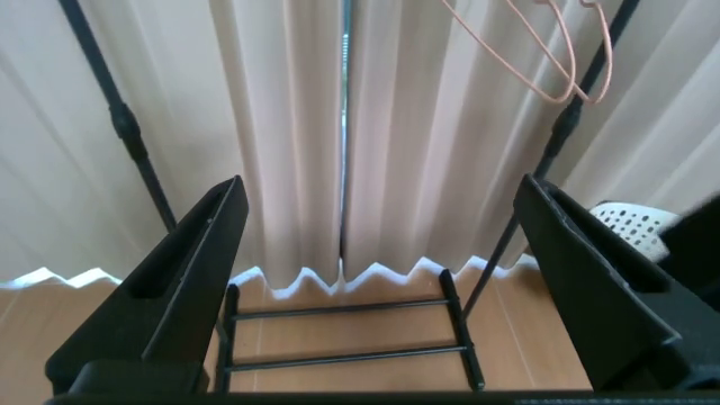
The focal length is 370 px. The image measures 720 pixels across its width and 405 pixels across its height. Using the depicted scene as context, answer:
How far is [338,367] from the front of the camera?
3.675ft

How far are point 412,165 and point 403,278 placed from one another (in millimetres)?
548

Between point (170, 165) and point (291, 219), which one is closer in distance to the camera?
point (170, 165)

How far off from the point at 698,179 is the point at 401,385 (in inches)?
42.93

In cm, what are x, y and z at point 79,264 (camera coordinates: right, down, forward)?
(-92.4, 21.4, 122.3)

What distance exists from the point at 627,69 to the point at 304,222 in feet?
2.887

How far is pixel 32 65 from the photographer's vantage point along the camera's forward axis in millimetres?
704

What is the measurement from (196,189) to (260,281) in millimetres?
489

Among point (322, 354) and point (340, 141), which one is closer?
point (340, 141)

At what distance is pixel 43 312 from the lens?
3.949 ft

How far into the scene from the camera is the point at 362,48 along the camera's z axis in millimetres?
689

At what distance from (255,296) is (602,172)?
1156 mm

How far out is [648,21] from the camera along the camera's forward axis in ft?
2.356

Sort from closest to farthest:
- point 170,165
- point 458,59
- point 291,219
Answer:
point 458,59 → point 170,165 → point 291,219

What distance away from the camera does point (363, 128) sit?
83.0 centimetres

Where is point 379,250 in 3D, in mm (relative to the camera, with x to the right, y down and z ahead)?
(82, 170, 1280)

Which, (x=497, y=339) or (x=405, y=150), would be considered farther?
(x=497, y=339)

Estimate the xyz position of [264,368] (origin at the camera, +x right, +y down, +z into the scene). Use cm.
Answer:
(-27.5, 50.6, 110.8)

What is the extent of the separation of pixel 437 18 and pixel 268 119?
1.306ft

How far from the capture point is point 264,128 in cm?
81.5

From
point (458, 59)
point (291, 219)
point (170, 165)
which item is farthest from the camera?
point (291, 219)

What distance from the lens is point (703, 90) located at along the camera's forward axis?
0.856 meters

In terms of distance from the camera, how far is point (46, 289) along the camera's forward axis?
1.259m
